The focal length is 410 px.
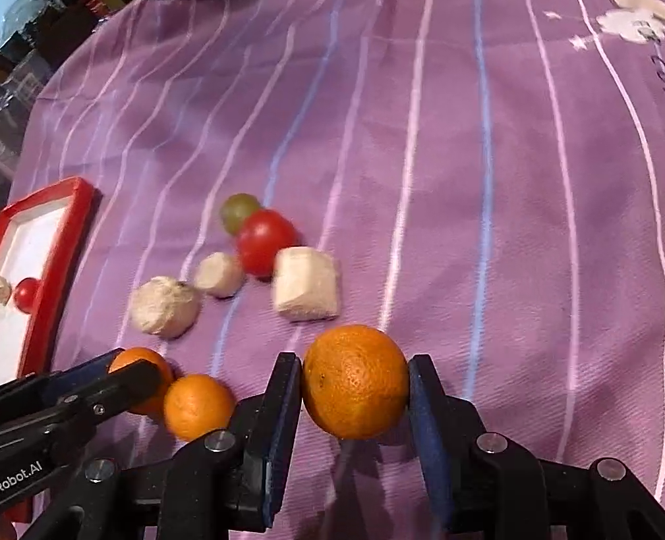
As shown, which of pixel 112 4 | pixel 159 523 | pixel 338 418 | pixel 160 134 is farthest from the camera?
pixel 112 4

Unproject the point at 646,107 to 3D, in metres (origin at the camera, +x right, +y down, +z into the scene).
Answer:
(0.177, -0.091, 0.164)

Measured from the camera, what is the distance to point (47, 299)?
0.842 ft

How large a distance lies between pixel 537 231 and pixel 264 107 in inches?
8.34

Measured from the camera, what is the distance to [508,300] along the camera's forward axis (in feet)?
0.531

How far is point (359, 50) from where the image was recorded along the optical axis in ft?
0.861

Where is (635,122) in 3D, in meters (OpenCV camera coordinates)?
(0.164, -0.080, 0.163)

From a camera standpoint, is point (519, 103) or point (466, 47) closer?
point (519, 103)

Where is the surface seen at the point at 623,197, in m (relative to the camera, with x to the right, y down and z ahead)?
(0.139, -0.034, 0.155)

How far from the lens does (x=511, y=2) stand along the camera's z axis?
249mm

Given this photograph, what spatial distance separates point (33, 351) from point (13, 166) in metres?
0.358

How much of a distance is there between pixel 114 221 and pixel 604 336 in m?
0.332

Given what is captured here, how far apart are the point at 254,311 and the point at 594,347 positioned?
0.163 m

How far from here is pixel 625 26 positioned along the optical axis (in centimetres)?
19.1

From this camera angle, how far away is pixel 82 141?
1.182ft

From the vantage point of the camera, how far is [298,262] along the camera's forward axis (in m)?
0.182

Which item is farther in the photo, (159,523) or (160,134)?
(160,134)

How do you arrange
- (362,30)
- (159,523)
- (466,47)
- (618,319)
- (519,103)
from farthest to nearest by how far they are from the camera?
(362,30) > (466,47) > (519,103) > (618,319) > (159,523)

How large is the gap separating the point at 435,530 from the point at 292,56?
33.5 cm

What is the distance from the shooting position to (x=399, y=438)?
0.506 ft

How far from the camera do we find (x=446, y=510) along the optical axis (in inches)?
2.61

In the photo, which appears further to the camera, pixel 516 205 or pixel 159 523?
pixel 516 205

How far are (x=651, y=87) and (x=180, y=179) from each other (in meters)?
0.324
